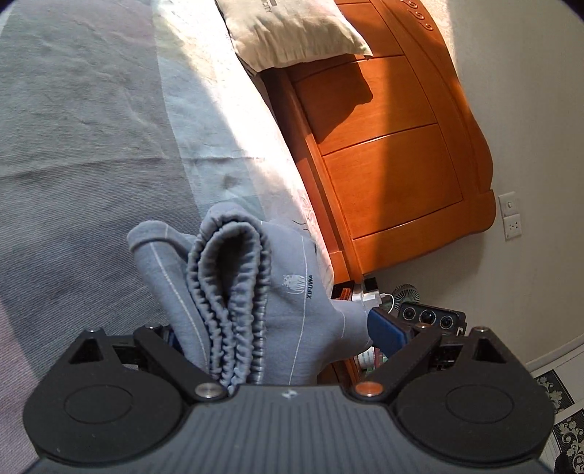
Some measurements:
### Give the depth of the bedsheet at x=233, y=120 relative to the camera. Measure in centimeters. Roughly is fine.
47 cm.

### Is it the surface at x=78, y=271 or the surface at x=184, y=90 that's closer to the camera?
The surface at x=78, y=271.

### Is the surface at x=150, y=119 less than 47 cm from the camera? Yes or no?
Yes.

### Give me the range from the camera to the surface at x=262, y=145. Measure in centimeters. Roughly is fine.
57 cm.

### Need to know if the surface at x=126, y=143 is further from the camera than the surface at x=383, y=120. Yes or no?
No.

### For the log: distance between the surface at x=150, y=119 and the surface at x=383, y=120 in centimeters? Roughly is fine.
67 cm.

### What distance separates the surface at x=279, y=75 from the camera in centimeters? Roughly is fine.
71 cm.

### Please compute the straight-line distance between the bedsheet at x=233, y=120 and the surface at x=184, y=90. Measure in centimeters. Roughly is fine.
14 cm.

